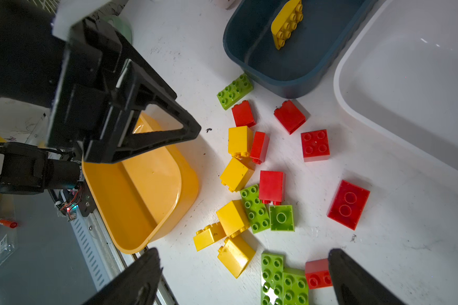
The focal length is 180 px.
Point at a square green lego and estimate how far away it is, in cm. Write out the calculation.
Pixel: (255, 209)
Edge pixels: (246, 212), (265, 205)
Span in the image = sqrt((265 - 246)^2 + (212 - 205)^2) = 20 px
True span: about 3.2 cm
Distance from the camera = focal length * true span / span in the image = 180 * 3.2 / 20 = 28.8 cm
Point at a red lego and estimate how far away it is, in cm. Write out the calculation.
Pixel: (345, 212)
Edge pixels: (340, 223), (356, 186)
Span in the image = sqrt((356 - 340)^2 + (223 - 186)^2) = 40 px
True span: about 4.7 cm
Distance from the camera = focal length * true span / span in the image = 180 * 4.7 / 40 = 21.1 cm
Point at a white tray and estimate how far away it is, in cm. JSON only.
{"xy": [413, 75], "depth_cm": 23.2}
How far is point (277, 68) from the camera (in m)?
0.301
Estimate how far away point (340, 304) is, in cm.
8.6
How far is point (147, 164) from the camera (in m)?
0.371
